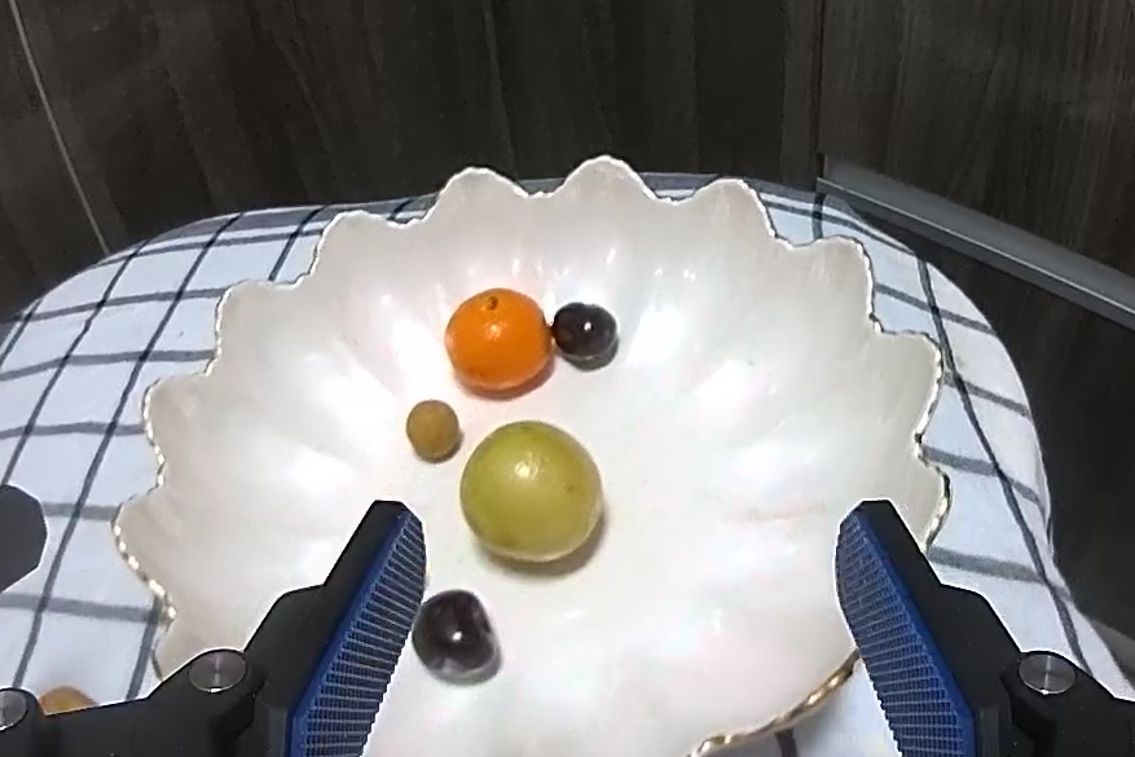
If a crop mistakenly cut the part of the white scalloped bowl located at <751, 408> out of the photo, which half was kept, left or right?
Answer: left
Does moving the white scalloped bowl located at <751, 408> to the image centre require increasing its x-coordinate?
Answer: no
